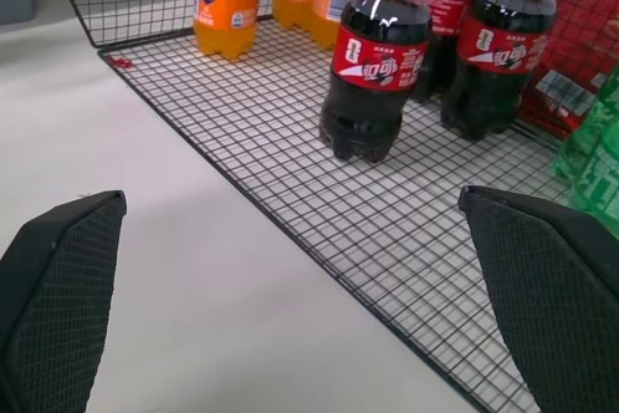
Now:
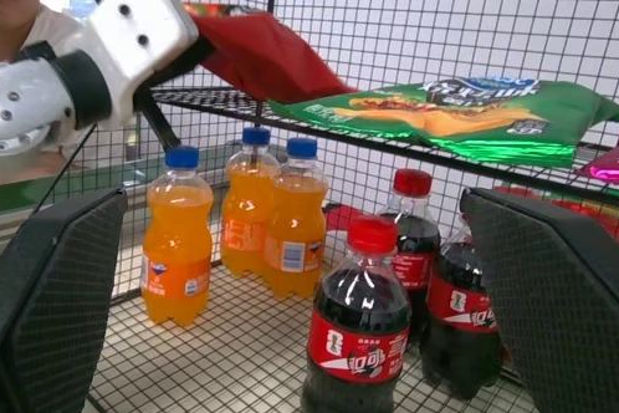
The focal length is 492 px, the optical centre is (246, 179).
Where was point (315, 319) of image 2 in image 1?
[339, 31]
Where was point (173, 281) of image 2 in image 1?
[221, 12]
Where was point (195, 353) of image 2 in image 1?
[236, 79]
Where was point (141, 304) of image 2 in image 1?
[192, 39]
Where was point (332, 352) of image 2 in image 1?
[350, 60]
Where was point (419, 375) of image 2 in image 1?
[436, 118]
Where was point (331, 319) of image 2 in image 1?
[353, 29]
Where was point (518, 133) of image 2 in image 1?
out of view
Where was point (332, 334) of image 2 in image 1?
[352, 42]
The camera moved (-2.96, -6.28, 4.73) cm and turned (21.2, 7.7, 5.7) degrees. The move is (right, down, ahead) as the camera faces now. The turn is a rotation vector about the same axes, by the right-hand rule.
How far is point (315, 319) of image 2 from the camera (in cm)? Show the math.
In image 1: (339, 31)
Lens distortion: small
With the camera's turn undone = (339, 31) rotated by (-21.2, -7.7, -5.7) degrees = (263, 213)
Disparity in y = 213 - 319 = -106 px
Pixels from centre = 213 - 179 = 34 px
Depth = (focal length × move down - pixels from centre × move ahead) / disparity = (492 × (-6.28) - 34 × 4.73) / (-106) = (-3089.76 - 160.82) / (-106) = -3250.58 / (-106) = 30.7 cm
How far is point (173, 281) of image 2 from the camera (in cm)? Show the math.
In image 1: (221, 12)
Lens distortion: small
With the camera's turn undone = (221, 12) rotated by (-21.2, -7.7, -5.7) degrees = (149, 205)
Disparity in y = 205 - 281 = -76 px
Pixels from centre = 205 - 179 = 26 px
Depth = (focal length × move down - pixels from centre × move ahead) / disparity = (492 × (-6.28) - 26 × 4.73) / (-76) = (-3089.76 - 122.98) / (-76) = -3212.74 / (-76) = 42.3 cm
